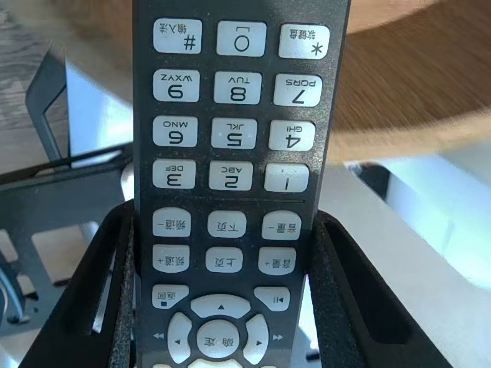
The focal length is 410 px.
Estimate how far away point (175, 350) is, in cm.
12.9
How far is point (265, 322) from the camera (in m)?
0.126
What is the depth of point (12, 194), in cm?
30.8
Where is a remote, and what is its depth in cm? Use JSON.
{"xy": [236, 58], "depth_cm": 10.4}
